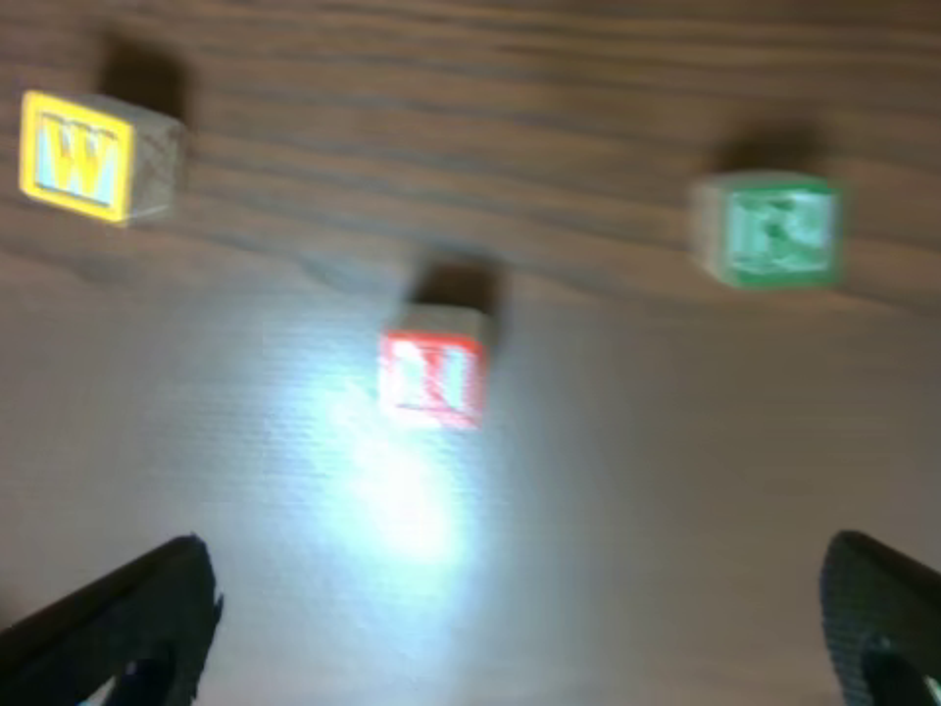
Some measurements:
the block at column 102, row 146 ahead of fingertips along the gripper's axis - 11.3 cm
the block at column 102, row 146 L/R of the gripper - left
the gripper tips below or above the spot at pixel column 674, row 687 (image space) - above
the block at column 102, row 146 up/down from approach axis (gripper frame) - 5.0 cm up
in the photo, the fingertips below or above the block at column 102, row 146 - below
